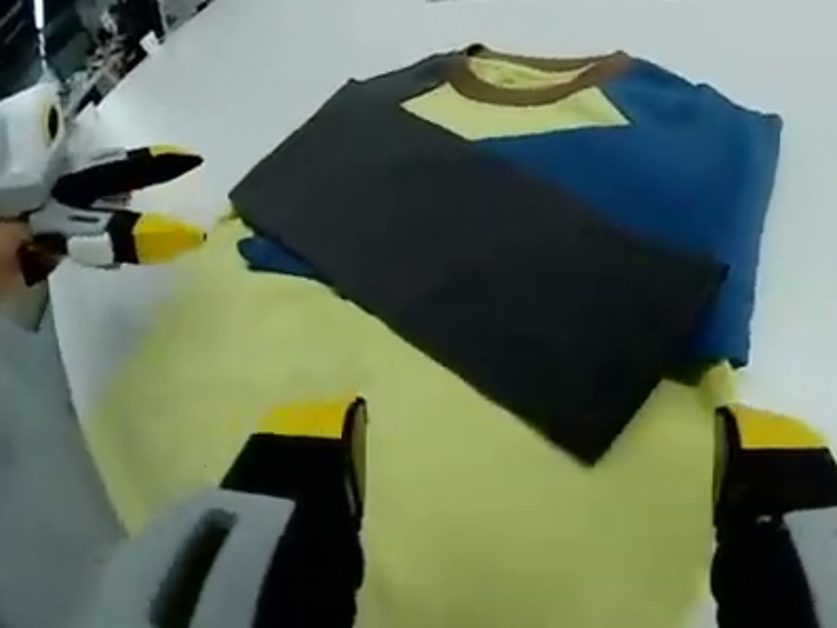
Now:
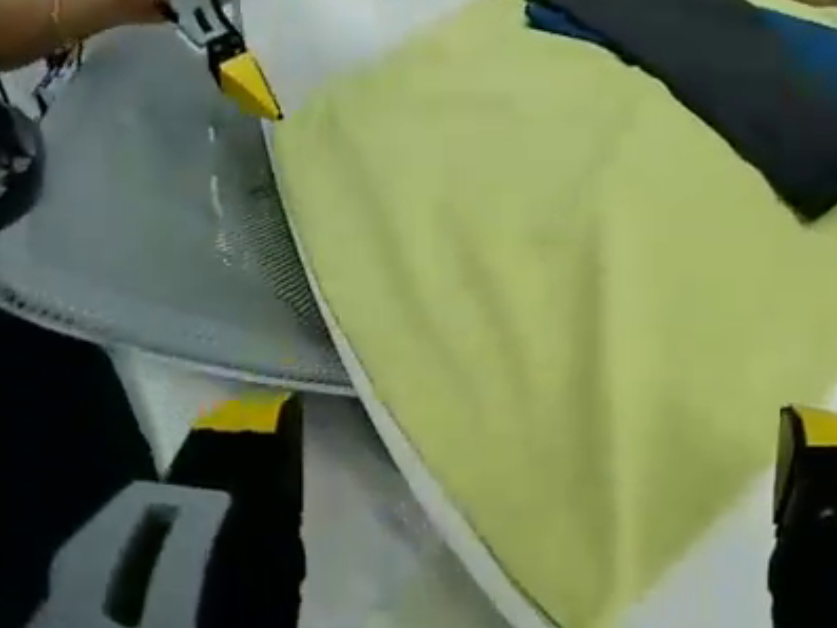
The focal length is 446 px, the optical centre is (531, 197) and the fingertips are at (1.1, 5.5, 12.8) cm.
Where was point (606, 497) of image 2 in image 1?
out of view
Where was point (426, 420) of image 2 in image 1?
out of view
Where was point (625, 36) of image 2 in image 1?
[329, 260]
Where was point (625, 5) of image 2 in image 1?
[331, 204]
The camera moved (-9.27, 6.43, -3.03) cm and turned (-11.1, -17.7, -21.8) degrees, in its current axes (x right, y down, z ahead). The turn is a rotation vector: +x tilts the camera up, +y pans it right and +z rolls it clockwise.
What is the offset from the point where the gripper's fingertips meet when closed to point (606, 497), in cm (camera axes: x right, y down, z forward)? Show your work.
Same point in image 1: out of view, so can't triangulate
Estimated depth ≈ 12.9 cm
Right of the camera ≈ 2.6 cm
Down from the camera ≈ 10.5 cm
Offset = (right, down, depth) - fingertips = (2.6, 10.5, 12.9) - (1.1, 5.5, 12.8) = (1.5, 5.0, 0.1) cm
If I closed now, would that point be between the fingertips? no
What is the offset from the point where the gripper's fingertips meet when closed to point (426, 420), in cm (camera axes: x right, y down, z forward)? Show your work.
Same point in image 1: out of view, so can't triangulate
Estimated depth ≈ 16.3 cm
Right of the camera ≈ -4.3 cm
Down from the camera ≈ 9.2 cm
Offset = (right, down, depth) - fingertips = (-4.3, 9.2, 16.3) - (1.1, 5.5, 12.8) = (-5.4, 3.7, 3.5) cm
If I closed now, would that point be between the fingertips? no
